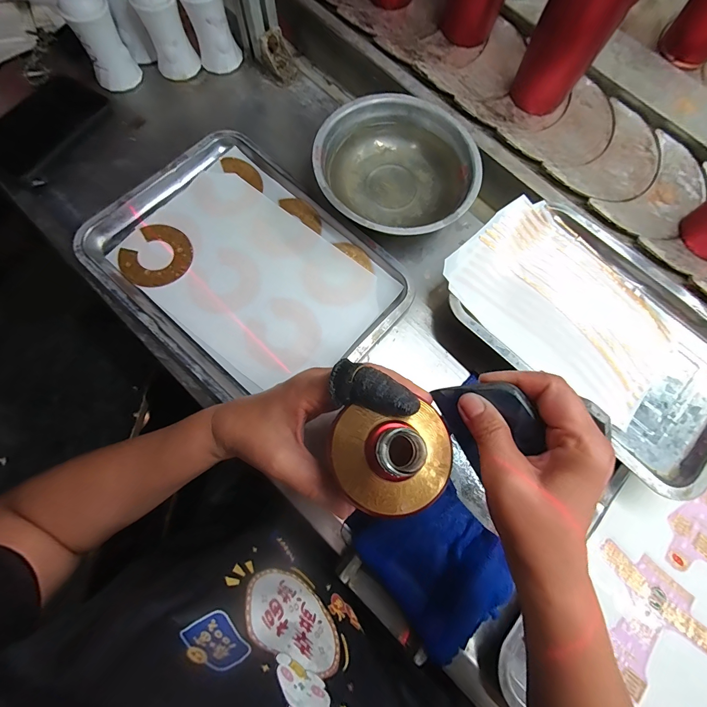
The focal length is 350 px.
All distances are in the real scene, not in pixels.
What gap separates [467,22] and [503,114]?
0.145 meters

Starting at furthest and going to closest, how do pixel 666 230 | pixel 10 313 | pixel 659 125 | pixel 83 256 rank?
pixel 10 313
pixel 659 125
pixel 666 230
pixel 83 256

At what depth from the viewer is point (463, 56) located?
1.682ft

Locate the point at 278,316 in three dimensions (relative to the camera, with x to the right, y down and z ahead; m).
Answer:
(-0.090, -0.044, 0.411)

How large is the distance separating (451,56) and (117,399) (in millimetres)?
715

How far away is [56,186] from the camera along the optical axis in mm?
437

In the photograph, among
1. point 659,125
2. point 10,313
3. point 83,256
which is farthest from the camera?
point 10,313

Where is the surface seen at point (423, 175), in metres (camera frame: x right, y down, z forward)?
(0.095, -0.243, 0.472)

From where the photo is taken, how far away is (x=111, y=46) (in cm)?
46.5

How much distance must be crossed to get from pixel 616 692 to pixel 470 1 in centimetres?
72.5

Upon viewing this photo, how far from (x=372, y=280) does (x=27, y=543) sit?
1.289 feet

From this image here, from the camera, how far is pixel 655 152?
0.479 metres

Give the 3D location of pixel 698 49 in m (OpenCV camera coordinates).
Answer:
(0.500, -0.441, 0.502)

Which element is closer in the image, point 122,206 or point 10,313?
point 122,206

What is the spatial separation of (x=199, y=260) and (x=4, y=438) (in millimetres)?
429

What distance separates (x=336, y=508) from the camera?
22.7 cm

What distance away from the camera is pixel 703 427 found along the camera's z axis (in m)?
0.352

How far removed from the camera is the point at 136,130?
1.555 feet

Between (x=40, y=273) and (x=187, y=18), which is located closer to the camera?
(x=187, y=18)

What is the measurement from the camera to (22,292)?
1.242 m

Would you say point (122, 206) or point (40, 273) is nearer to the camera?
point (122, 206)

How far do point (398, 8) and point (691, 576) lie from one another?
2.724 ft

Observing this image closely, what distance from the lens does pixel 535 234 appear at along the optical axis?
0.399m
